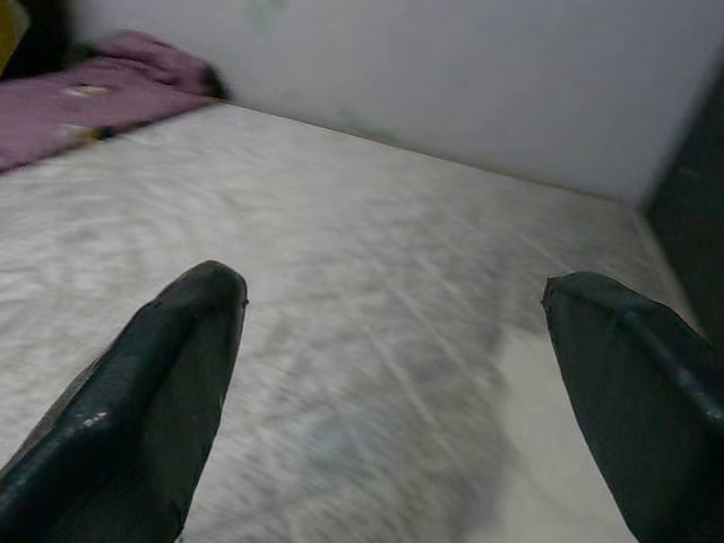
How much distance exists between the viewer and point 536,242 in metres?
0.95

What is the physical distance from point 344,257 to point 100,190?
0.49 m

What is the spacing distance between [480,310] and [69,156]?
0.91 m

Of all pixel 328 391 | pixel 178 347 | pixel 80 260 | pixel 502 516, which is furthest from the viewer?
pixel 80 260

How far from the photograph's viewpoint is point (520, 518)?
36.5 cm

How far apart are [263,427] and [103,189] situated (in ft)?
2.08

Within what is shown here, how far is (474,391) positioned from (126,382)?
0.59 meters

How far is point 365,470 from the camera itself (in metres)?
0.49

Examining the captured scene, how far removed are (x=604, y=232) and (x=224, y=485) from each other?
3.068 ft

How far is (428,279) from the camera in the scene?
79.3 centimetres

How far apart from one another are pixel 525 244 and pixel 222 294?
0.93 meters

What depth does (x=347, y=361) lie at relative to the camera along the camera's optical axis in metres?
0.61

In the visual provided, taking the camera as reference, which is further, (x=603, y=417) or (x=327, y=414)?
(x=327, y=414)

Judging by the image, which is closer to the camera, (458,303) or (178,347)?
(178,347)

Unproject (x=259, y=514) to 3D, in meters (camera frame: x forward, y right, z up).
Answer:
(0.435, -0.097, -0.233)

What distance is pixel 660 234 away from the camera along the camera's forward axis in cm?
101.2

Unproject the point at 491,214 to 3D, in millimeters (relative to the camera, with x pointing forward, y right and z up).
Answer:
(1037, 287, 116)

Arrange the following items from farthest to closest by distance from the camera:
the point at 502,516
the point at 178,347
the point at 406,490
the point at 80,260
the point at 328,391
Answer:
1. the point at 80,260
2. the point at 328,391
3. the point at 406,490
4. the point at 502,516
5. the point at 178,347

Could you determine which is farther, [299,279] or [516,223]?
[516,223]

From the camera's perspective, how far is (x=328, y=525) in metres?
0.44

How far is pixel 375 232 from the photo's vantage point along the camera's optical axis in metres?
0.90

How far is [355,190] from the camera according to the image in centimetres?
104.0

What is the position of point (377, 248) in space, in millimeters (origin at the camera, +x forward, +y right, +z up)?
(852, 26, 33)
